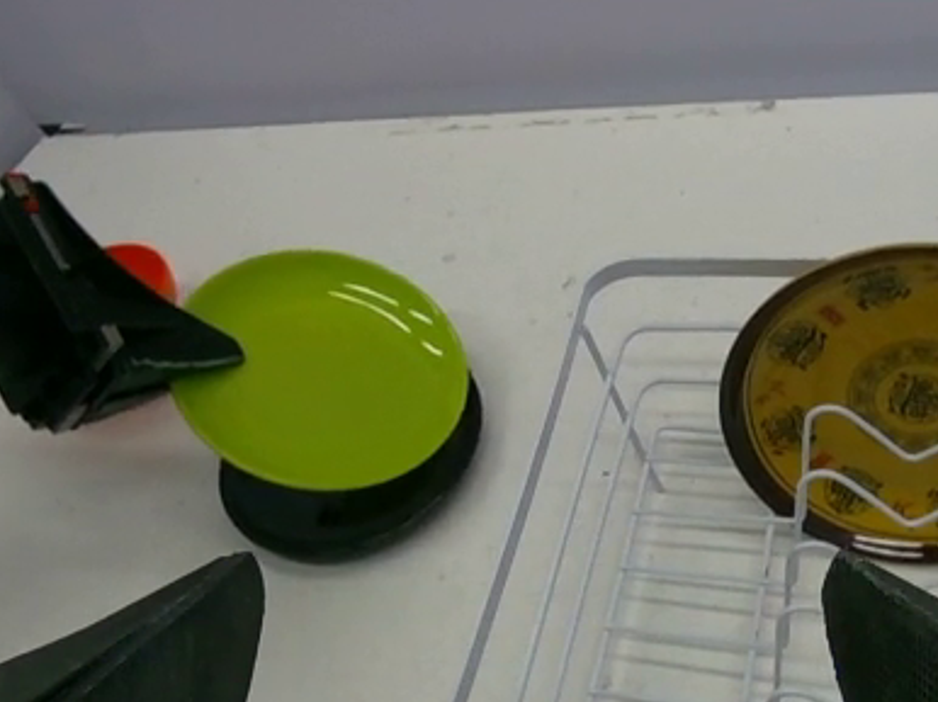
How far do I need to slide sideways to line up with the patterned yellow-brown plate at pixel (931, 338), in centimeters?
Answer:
It's 14.8 centimeters right.
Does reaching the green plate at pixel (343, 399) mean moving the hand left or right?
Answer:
It's left for the green plate at pixel (343, 399).
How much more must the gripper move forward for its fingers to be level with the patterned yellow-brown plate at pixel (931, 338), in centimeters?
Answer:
Something like 17.9 centimeters.
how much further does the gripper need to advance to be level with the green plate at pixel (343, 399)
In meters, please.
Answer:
Something like 0.250 meters.
